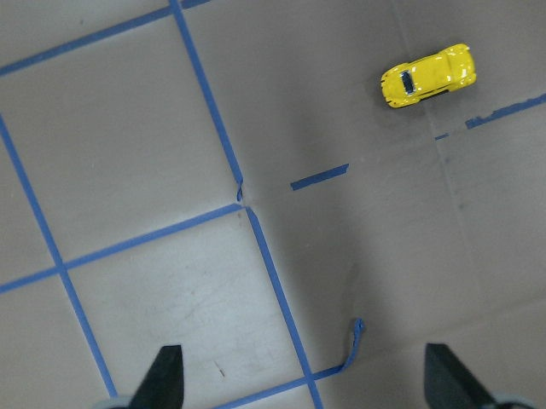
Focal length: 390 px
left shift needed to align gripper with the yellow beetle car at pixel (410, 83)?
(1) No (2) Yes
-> 1
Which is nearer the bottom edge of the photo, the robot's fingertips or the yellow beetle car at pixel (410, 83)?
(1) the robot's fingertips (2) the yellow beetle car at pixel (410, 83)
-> 1
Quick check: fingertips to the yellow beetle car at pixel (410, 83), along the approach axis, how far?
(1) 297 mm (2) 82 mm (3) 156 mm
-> 1
